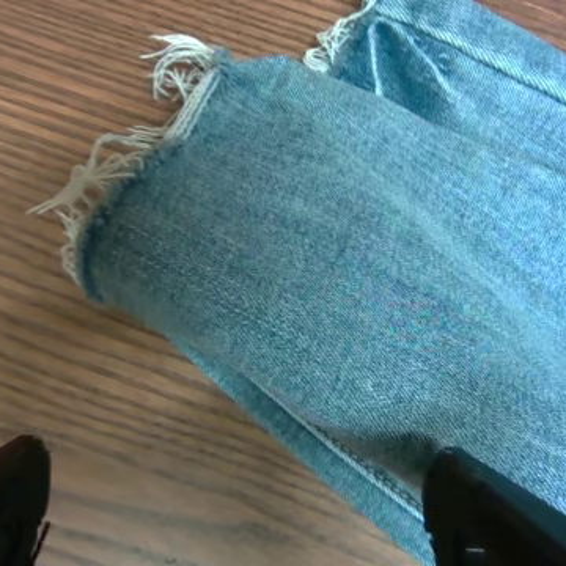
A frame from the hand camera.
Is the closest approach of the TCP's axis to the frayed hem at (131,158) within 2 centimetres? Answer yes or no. no
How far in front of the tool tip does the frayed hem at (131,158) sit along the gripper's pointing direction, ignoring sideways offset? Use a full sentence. The forward distance from the fingertips along the gripper's pointing direction to the frayed hem at (131,158) is 7.9 centimetres.
